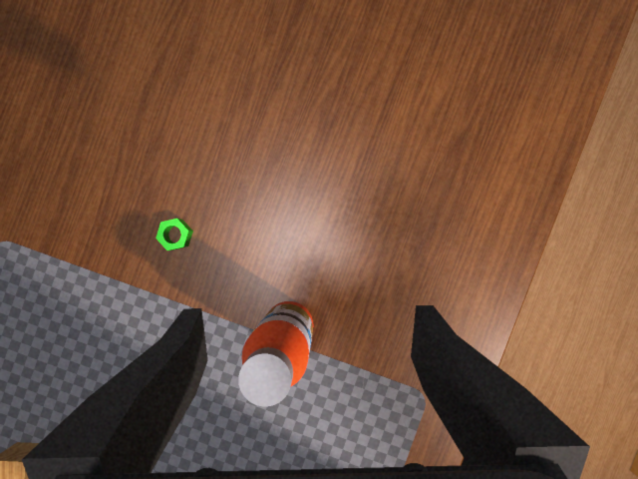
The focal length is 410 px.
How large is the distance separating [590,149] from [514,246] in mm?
1173

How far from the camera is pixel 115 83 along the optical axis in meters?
0.373

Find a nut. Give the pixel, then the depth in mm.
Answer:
(164,234), 364 mm

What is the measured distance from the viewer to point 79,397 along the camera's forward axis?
0.376 metres

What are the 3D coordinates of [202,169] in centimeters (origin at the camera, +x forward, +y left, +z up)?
(37.2, 10.6, 6.4)

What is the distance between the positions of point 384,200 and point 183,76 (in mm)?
214

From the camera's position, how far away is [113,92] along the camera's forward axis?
0.373m

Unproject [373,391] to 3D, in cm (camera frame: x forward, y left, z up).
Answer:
(37.0, -4.9, -13.8)

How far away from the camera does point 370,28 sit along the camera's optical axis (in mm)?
367

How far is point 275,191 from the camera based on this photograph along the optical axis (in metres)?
0.371

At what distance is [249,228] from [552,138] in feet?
0.929

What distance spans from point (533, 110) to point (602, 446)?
139.1 cm

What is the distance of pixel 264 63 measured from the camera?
370 millimetres

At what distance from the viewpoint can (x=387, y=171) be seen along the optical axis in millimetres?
368

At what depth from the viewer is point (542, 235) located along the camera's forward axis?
14.39 inches

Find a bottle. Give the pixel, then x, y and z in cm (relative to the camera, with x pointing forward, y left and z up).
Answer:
(276,353), at (23.5, 2.4, -6.6)

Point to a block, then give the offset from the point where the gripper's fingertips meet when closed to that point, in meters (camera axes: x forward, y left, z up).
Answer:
(13,460), offset (0.221, 0.258, -0.159)
